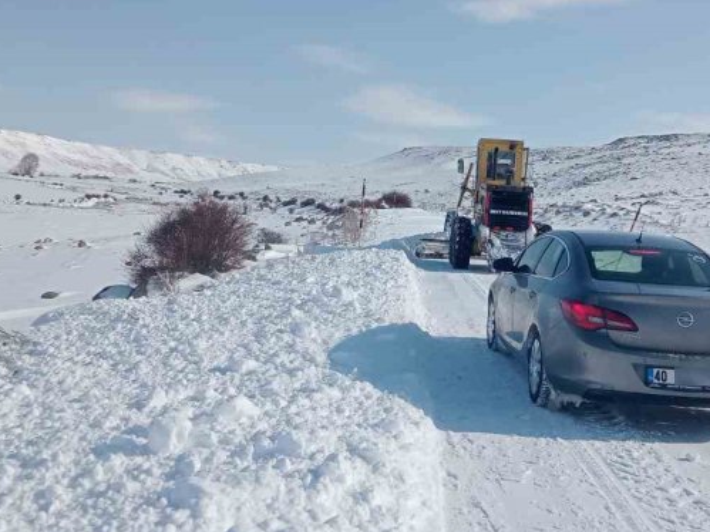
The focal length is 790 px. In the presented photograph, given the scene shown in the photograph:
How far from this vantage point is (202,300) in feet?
35.9

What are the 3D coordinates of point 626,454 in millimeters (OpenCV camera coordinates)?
(2085, 1433, 6099)

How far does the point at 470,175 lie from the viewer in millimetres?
21724

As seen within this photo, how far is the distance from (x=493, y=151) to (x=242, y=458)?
55.6ft

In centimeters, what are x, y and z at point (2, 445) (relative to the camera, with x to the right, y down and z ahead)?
(-214, 108, 510)

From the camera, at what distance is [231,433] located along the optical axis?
5.49 m

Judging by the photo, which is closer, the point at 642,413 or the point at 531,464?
the point at 531,464

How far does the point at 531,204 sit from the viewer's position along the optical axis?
19189mm

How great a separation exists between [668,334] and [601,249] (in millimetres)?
1309

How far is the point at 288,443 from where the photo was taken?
17.4ft

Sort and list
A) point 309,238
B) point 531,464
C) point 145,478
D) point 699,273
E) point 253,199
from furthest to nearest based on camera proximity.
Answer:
point 253,199
point 309,238
point 699,273
point 531,464
point 145,478

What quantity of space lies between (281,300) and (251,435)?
17.4 ft

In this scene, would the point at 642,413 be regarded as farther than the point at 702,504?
Yes

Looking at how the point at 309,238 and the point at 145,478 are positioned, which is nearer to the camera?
the point at 145,478

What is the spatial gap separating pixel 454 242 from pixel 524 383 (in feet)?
37.1

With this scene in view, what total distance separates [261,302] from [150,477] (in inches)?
233

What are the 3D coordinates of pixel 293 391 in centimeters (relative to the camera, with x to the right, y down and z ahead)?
(-48, 100, 654)

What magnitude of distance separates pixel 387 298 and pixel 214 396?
5538 millimetres

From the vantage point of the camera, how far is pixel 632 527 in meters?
4.87

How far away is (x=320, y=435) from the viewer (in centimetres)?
555

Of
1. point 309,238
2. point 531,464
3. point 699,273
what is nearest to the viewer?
point 531,464

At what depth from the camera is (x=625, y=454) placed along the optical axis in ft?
20.0

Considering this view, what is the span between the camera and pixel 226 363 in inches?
287
